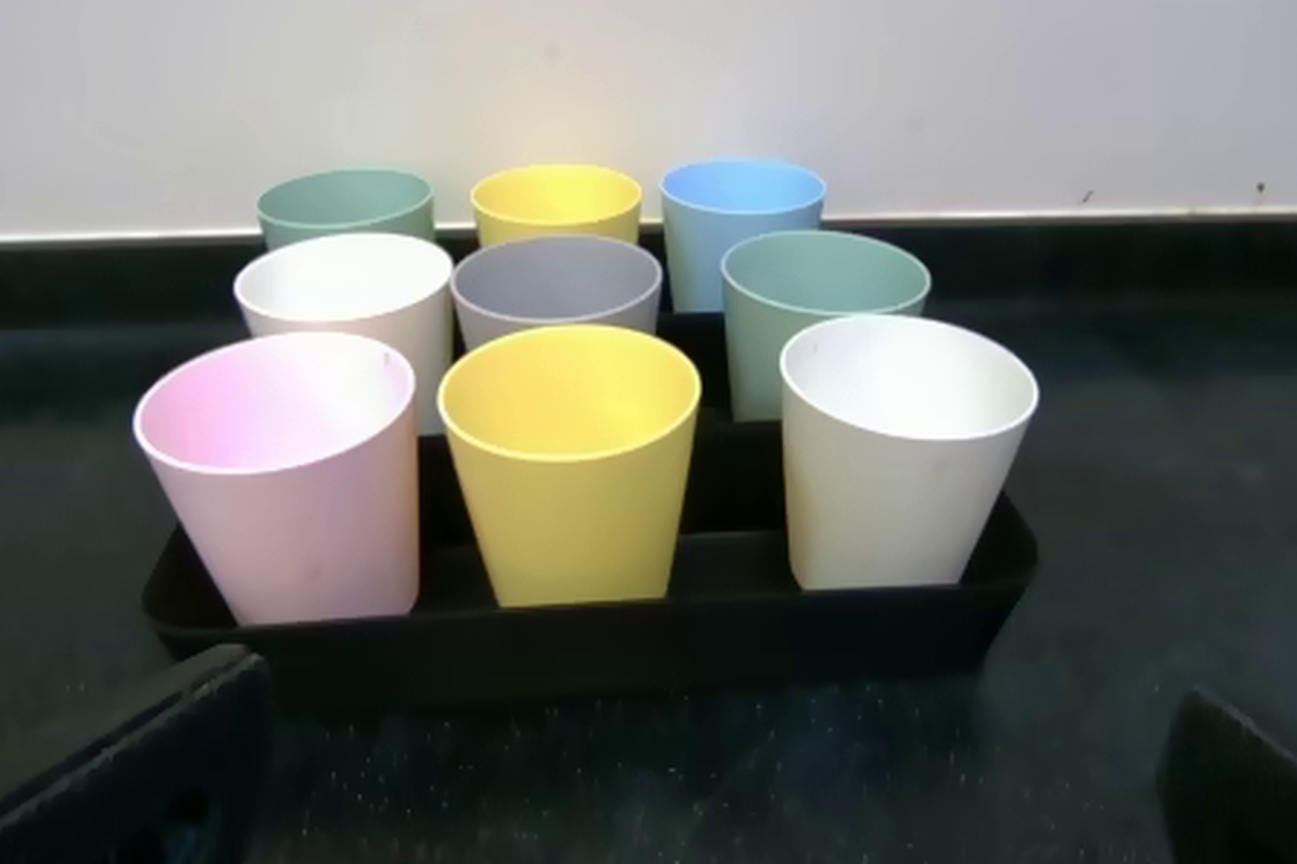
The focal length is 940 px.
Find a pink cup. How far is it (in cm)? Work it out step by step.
Pixel: (275, 420)
Opposite edges: (272, 336), (279, 622)
Size in the image = √((279 - 272)² + (622 - 336)²) = 286 px
Actual size ≈ 8.7 cm
Distance = focal length · actual size / size in the image = 940 · 8.7 / 286 = 28.6 cm
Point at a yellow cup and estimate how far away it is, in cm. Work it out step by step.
Pixel: (570, 394)
Opposite edges: (565, 329), (584, 600)
Size in the image = √((584 - 565)² + (600 - 329)²) = 272 px
Actual size ≈ 8.4 cm
Distance = focal length · actual size / size in the image = 940 · 8.4 / 272 = 29.0 cm
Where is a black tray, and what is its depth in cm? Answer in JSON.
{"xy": [738, 631], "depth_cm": 27.1}
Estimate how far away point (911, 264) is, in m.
0.347
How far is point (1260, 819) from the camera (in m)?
0.073
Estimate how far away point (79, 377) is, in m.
0.440
